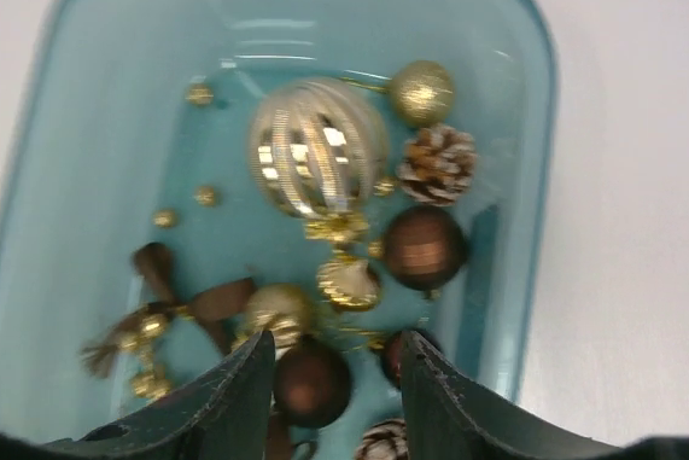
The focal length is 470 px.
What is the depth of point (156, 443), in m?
0.064
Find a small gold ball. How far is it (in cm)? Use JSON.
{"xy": [420, 92], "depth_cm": 27.3}
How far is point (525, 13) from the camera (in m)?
0.221
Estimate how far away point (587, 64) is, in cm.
29.7
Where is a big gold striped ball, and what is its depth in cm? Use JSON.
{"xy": [315, 146], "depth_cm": 24.3}
